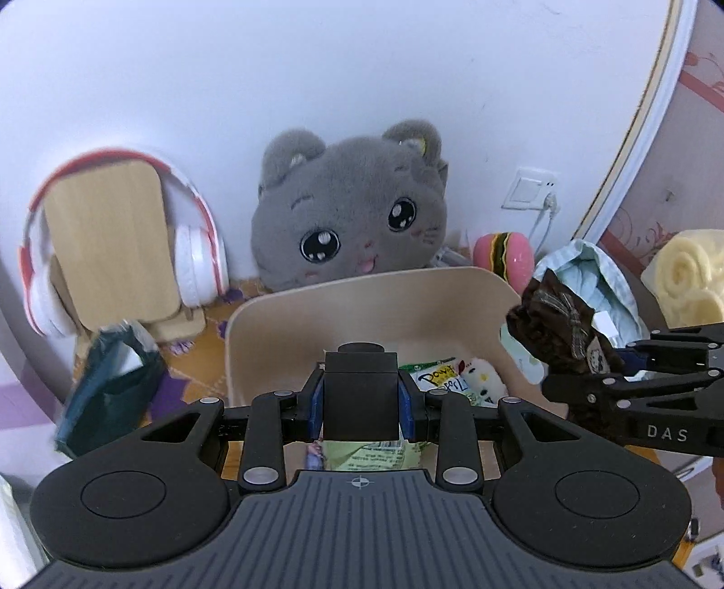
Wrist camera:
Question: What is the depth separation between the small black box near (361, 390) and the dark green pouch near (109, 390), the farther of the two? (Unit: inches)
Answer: Approx. 4.7in

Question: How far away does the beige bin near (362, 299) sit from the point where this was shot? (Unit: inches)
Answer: Approx. 13.3in

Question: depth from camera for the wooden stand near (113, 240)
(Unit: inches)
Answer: Approx. 11.1in

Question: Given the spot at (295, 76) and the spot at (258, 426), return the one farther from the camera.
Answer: The spot at (295, 76)

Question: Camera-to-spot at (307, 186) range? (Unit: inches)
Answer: Approx. 13.3in

